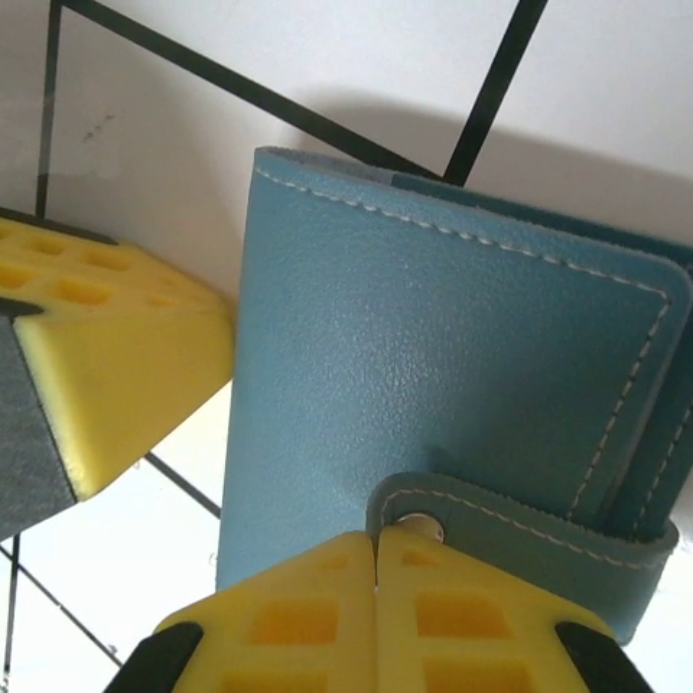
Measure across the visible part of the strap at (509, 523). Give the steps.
True span ≈ 4.3 cm
Edge pixels: (395, 475), (654, 585)
Span in pixels = √((654 - 395)² + (585 - 475)²) = 281 px
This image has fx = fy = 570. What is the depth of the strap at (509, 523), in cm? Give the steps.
Distance = focal length · true span / span in pixels = 570 · 4.3 / 281 = 8.7 cm
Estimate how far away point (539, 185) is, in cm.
8.8
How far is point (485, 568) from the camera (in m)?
0.076
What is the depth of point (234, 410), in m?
0.113
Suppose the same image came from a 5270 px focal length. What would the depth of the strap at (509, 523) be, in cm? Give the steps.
Distance = focal length · true span / span in pixels = 5270 · 4.3 / 281 = 80.6 cm
